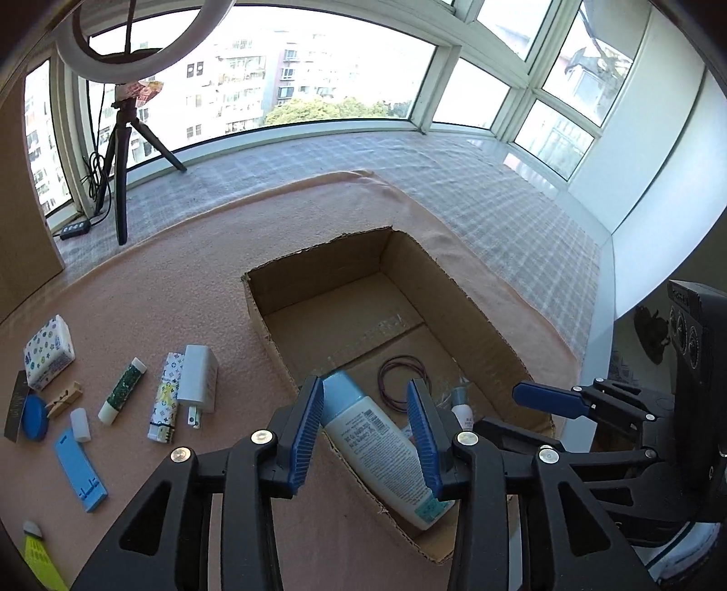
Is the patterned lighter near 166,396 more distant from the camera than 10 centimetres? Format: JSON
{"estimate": true}
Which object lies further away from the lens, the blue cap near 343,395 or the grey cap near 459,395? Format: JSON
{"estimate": "grey cap"}
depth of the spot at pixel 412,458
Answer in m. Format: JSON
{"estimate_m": 0.185}
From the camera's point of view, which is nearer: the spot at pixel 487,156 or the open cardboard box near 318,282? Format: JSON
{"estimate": "open cardboard box near 318,282"}
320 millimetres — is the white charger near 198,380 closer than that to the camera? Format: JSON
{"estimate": true}
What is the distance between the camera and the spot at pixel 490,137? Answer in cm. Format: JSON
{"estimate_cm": 110.4}
